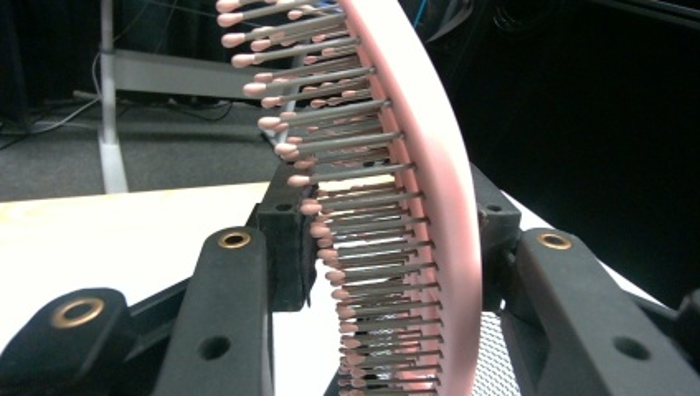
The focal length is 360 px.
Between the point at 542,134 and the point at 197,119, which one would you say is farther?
the point at 197,119

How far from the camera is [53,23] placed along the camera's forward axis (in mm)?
1266

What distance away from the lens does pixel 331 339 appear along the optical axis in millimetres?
249

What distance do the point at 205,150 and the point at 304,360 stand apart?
157.9 cm

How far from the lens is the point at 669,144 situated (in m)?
0.880

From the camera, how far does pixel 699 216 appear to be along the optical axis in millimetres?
847

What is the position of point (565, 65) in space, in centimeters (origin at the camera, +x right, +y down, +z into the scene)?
(64.6, -40.0, 106.7)

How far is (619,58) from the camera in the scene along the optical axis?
95.2 centimetres

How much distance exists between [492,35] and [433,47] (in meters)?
0.207

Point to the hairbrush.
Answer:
(430, 165)

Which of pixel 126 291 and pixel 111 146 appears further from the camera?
pixel 111 146

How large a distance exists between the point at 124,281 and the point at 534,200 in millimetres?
1197

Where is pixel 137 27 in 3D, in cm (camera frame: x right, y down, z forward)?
(-86.9, -70.1, 145.5)

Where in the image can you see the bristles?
[331, 205]

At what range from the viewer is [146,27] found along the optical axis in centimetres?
147.3

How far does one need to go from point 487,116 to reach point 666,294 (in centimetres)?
73.8

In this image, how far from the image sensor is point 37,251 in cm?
24.2

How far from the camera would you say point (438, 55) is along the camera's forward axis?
1.320 metres
